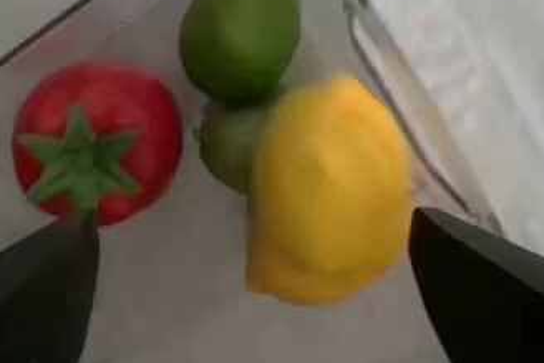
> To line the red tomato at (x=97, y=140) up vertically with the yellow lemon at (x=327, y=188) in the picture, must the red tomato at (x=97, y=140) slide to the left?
no
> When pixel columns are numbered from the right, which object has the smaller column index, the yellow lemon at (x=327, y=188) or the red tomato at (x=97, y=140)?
the yellow lemon
